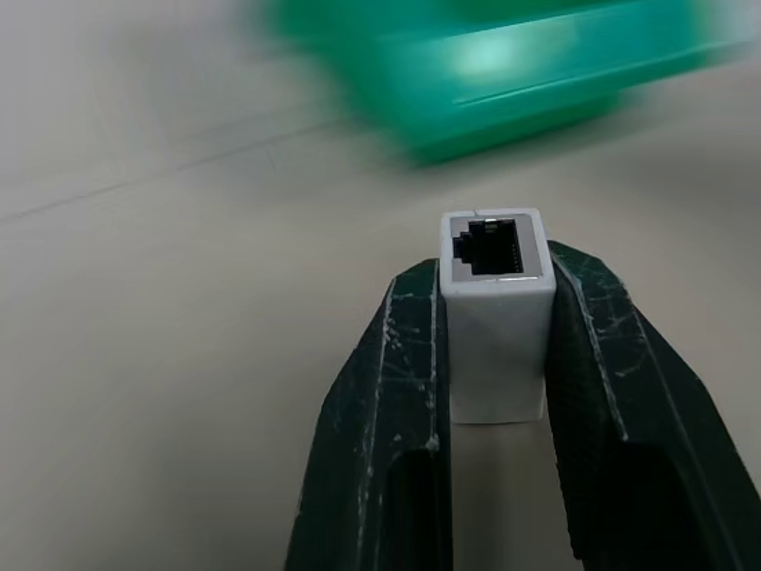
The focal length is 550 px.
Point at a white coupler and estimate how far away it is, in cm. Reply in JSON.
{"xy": [495, 322], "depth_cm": 8.3}
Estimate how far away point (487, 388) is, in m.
0.090
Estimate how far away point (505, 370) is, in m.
0.088
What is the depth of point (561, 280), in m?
0.080
